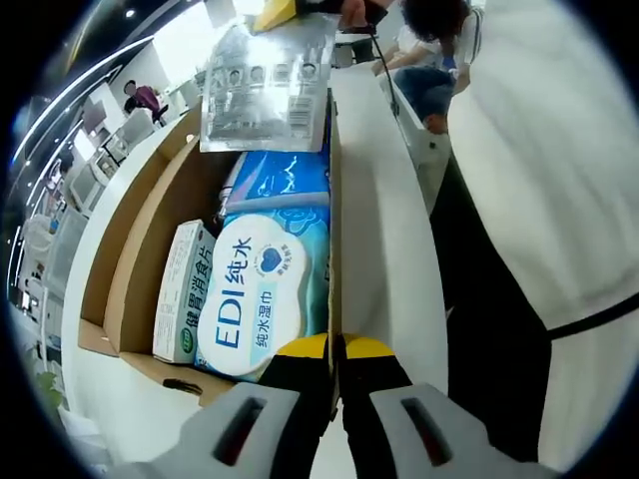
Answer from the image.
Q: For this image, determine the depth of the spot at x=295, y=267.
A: About 12.7cm.
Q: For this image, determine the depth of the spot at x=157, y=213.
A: About 13.5cm.
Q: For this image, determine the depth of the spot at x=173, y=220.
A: About 15.3cm.
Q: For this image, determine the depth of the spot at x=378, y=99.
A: About 35.4cm.
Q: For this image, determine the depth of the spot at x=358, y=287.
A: About 18.1cm.
